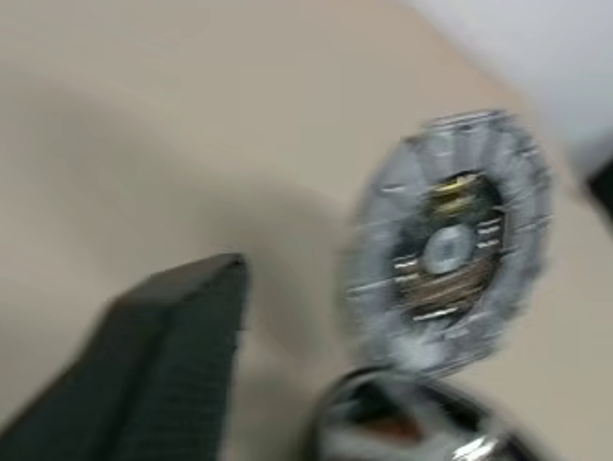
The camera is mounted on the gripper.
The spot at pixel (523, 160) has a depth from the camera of 23.4 cm.
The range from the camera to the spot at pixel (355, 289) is 20.9 cm.
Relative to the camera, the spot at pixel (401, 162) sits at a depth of 20.4 cm.
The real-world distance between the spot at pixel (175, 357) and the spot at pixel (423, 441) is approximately 14.1 cm.
